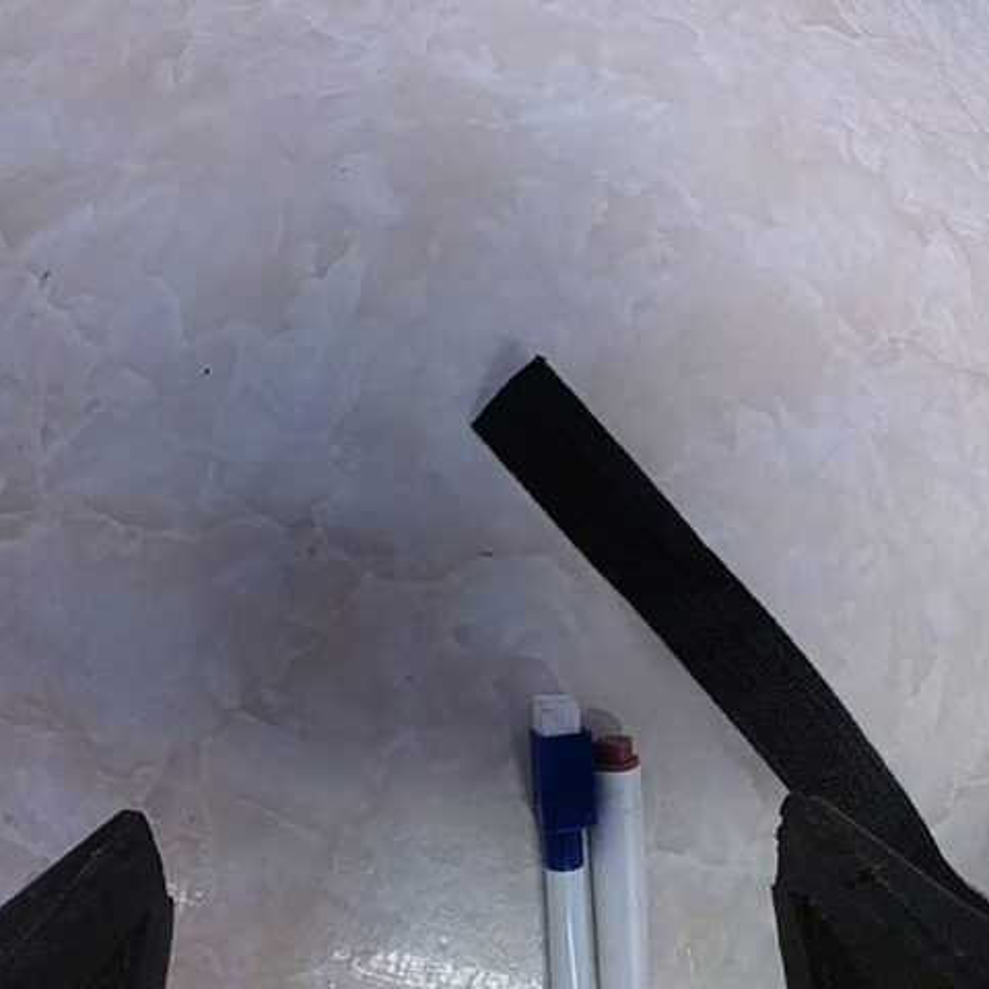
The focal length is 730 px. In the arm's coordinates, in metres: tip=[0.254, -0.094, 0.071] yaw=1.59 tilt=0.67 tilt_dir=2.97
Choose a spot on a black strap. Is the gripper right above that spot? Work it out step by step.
Black strap: at (544, 433)
Spot straight below the gripper: (427, 775)
Offset right in the picture: about 0.031 m
Offset up in the picture: about 0.081 m
Picture right, in the arm's axes = (cos(yaw), sin(yaw)) = (cos(1.59), sin(1.59)) = (-0.019, 1.000)
Picture up, in the arm's axes = (-sin(yaw), cos(yaw)) = (-1.000, -0.019)
Move = offset right * picture right + offset up * picture up = 0.031 * (-0.019, 1.000) + 0.081 * (-1.000, -0.019) = (-0.082, 0.029) m
Goal = tip + move = (0.254, -0.094) + (-0.082, 0.029) = (0.172, -0.065) m
Length of the move = sqrt((-0.082)^2 + 0.029^2) = 0.087 m
Lined up (within 0.02 m)? 0.087 >= 0.02, so no
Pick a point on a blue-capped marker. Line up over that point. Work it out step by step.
Blue-capped marker: at (563, 746)
Spot straight below the gripper: (427, 775)
Offset right in the picture: about 0.030 m
Offset up in the picture: about 0.006 m
Picture right, in the arm's axes = (cos(yaw), sin(yaw)) = (cos(1.59), sin(1.59)) = (-0.019, 1.000)
Picture up, in the arm's axes = (-sin(yaw), cos(yaw)) = (-1.000, -0.019)
Move = offset right * picture right + offset up * picture up = 0.030 * (-0.019, 1.000) + 0.006 * (-1.000, -0.019) = (-0.007, 0.030) m
Goal = tip + move = (0.254, -0.094) + (-0.007, 0.030) = (0.247, -0.064) m
Length of the move = sqrt((-0.007)^2 + 0.030^2) = 0.031 m
Lined up before the move (within 0.02 m)? 0.031 >= 0.02, so no
